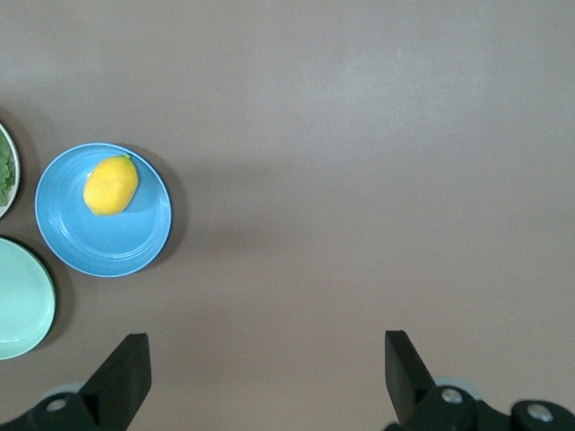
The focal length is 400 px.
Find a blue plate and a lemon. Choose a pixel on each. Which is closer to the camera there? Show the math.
Blue plate: at (100, 246), depth ~ 60.0 cm
Lemon: at (110, 187), depth ~ 53.1 cm
Depths: 53.1 < 60.0
Closer to the camera: lemon
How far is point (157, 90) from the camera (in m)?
0.575
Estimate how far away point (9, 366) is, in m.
0.644
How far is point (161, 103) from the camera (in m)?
0.578
